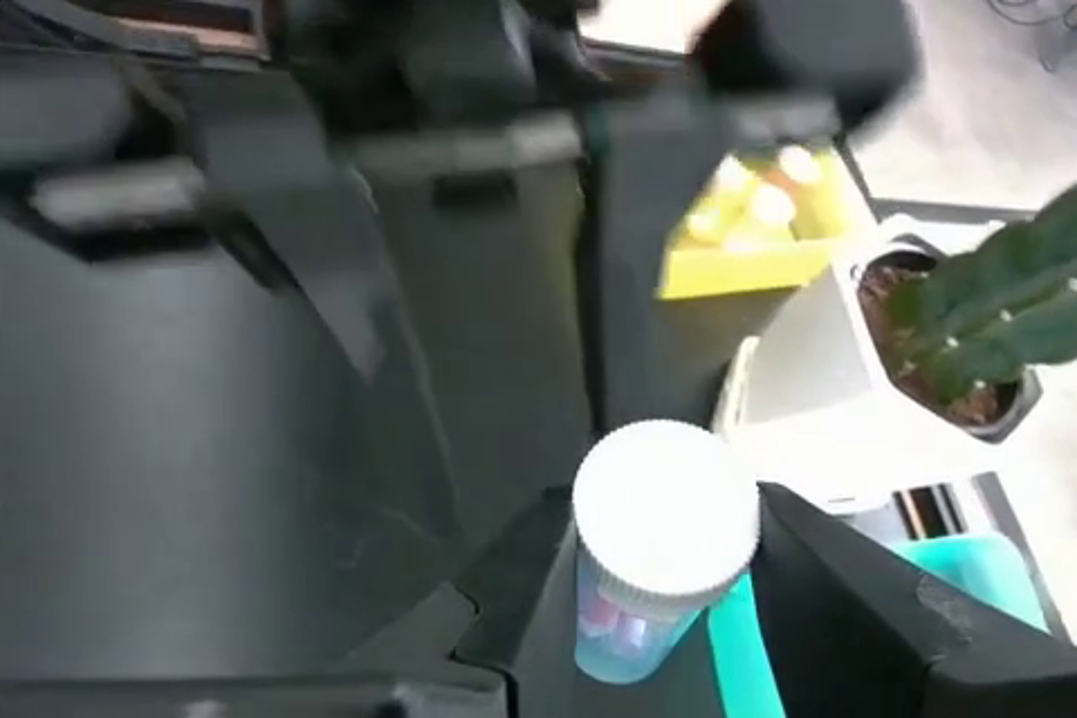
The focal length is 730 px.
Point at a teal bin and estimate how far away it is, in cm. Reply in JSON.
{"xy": [979, 562], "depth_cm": 41.9}
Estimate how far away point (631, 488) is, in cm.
9.9
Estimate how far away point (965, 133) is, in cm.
223.4
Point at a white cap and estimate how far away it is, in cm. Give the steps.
Pixel: (665, 490)
Opposite edges: (665, 422), (665, 618)
Apparent size = 618 − 422 = 196 px
Actual size ≈ 2.7 cm
Distance from the camera = focal length × actual size ÷ apparent size = 730 × 2.7 ÷ 196 = 10.1 cm
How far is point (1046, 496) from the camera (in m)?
1.76
